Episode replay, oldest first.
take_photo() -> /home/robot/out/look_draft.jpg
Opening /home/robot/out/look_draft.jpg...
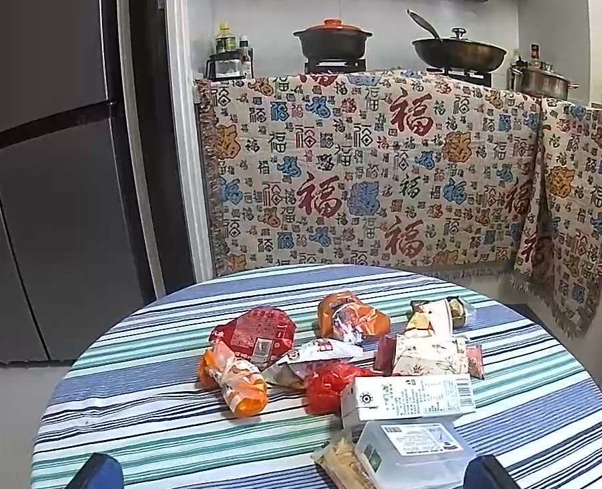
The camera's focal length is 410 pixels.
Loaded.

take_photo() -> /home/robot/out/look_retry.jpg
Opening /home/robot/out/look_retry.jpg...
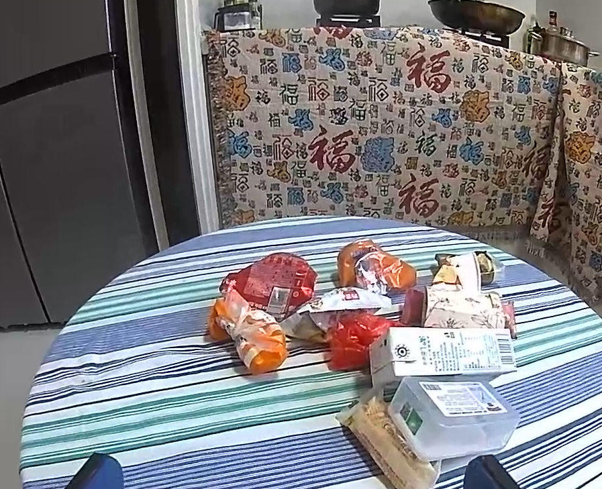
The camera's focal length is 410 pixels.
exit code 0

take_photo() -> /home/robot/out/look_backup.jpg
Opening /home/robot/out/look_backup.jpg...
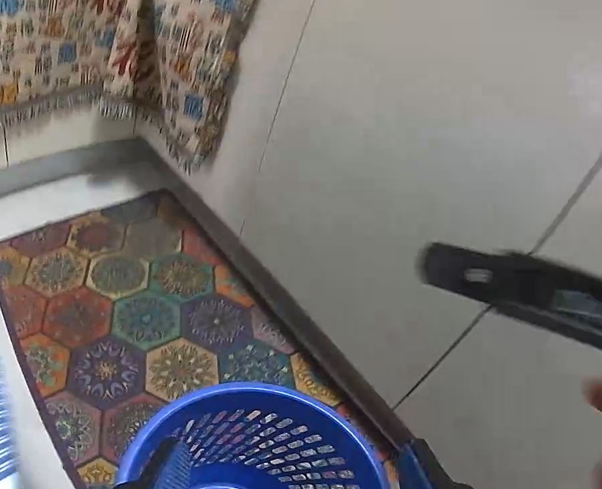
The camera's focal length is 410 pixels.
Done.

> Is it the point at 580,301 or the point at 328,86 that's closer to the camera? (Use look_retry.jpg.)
point at 580,301
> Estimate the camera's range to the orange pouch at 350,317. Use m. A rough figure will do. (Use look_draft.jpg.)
0.49
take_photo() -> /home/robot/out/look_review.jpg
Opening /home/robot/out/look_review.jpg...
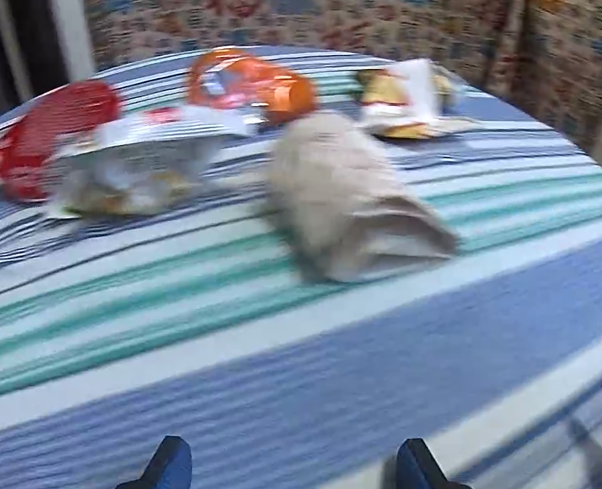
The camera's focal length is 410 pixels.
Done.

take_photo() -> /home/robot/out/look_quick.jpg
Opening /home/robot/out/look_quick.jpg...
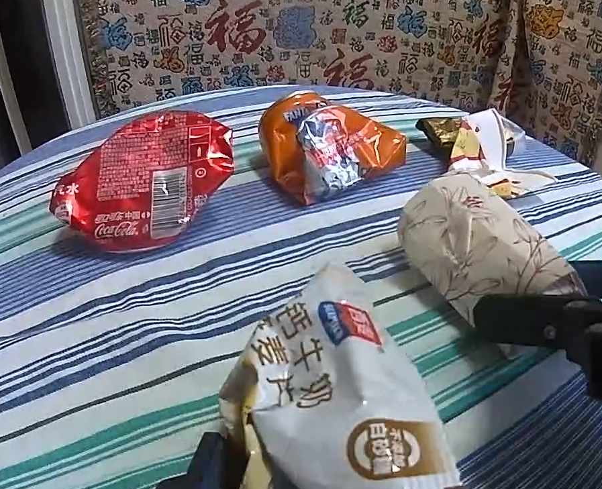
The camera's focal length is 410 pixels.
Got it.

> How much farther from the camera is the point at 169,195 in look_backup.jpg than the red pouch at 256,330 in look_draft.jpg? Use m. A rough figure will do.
0.55
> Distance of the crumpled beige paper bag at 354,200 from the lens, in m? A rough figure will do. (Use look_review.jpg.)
0.15
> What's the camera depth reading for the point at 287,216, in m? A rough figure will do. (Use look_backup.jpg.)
0.66
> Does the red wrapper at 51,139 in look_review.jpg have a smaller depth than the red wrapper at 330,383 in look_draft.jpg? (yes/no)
Yes.
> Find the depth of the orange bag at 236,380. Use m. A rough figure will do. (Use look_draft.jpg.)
0.38
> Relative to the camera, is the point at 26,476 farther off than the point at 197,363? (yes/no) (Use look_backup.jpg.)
No.
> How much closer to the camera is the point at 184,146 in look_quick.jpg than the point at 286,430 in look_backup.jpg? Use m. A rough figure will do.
0.20
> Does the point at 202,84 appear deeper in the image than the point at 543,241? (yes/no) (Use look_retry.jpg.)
No.
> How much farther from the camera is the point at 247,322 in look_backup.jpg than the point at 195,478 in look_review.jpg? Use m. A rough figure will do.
0.65
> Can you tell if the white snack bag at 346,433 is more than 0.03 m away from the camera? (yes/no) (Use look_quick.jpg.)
Yes.
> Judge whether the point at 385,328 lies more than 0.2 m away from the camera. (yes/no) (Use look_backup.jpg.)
Yes.
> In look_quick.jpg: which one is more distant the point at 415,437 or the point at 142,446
point at 142,446
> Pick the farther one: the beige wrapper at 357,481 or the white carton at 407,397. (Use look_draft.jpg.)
white carton
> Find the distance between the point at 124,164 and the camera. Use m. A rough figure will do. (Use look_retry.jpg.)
0.99
